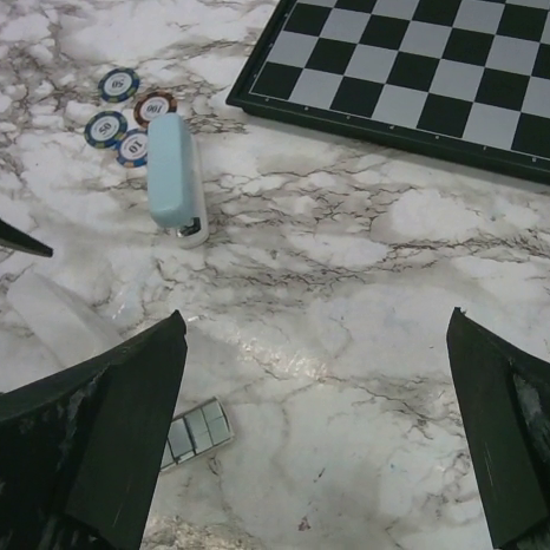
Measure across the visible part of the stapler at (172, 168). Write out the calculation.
Physical size: about 10.4 cm
Endpoints: (166, 115), (182, 246)
Apparent size = sqrt((182 - 166)^2 + (246 - 115)^2) = 132 px
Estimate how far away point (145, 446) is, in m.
0.117
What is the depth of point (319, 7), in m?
0.410
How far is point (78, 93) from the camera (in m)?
0.435
